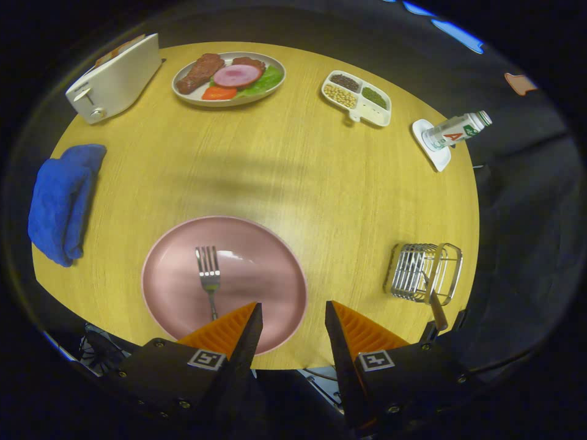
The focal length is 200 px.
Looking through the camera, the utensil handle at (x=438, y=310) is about 17 cm away.
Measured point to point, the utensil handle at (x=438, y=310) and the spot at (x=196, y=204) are 34 cm apart.
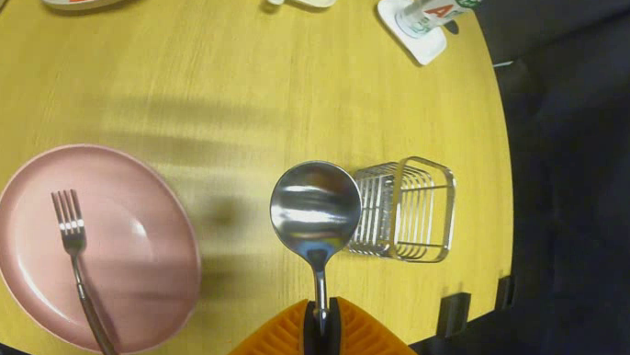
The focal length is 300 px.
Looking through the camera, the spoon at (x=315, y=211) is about 14 cm away.
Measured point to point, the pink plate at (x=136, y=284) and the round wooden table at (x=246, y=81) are 26 cm apart.
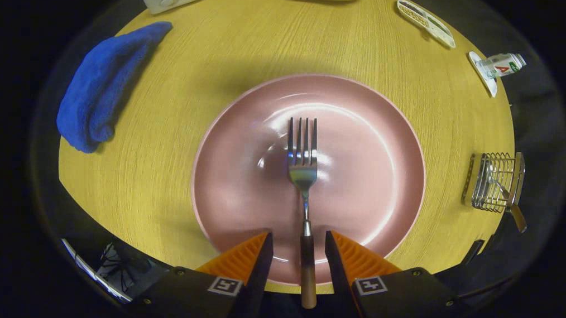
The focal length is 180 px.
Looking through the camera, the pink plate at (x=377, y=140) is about 16 cm away.
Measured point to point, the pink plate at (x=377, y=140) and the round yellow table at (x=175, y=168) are 20 cm apart.
